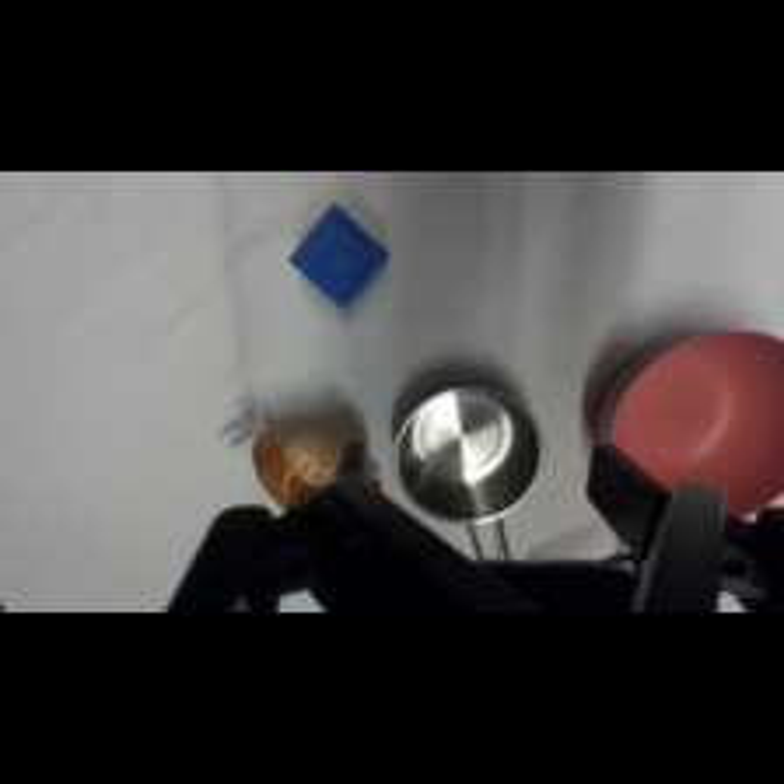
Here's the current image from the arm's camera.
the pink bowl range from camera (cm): 40
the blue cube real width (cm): 5
